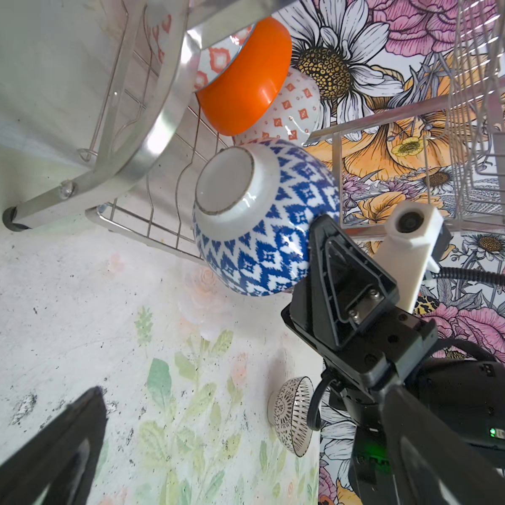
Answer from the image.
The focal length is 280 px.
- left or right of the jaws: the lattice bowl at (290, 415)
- right
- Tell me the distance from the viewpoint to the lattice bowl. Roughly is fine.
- 44 cm
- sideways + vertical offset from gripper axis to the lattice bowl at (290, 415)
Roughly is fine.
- right: 7 cm / down: 33 cm
